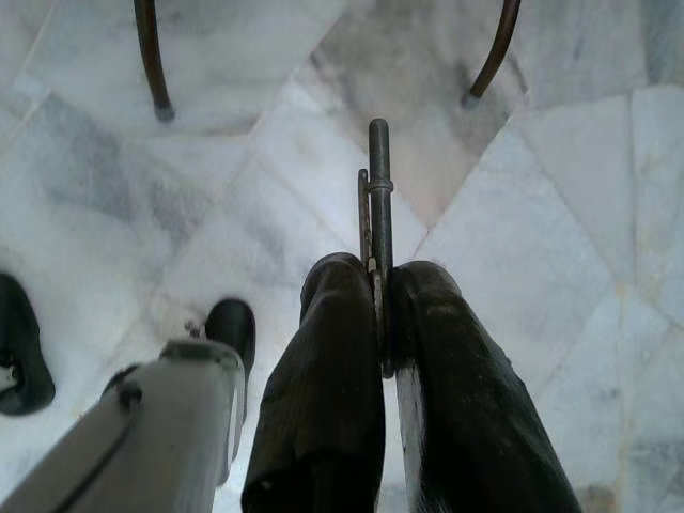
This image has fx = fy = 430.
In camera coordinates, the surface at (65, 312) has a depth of 59 centimetres.
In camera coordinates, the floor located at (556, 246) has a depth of 70 centimetres.
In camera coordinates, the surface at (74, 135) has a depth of 58 centimetres.
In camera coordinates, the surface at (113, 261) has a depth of 59 centimetres.
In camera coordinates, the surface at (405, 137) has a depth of 65 centimetres.
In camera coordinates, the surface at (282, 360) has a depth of 7 centimetres.
